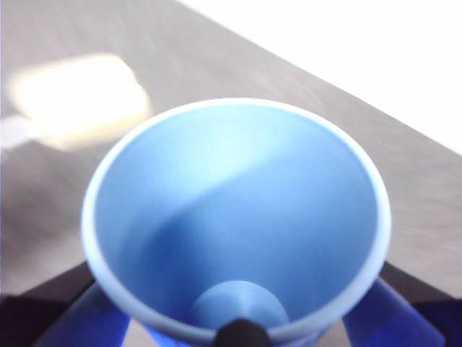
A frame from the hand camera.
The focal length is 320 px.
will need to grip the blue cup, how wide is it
7.2 centimeters
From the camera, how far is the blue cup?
13.9 centimeters
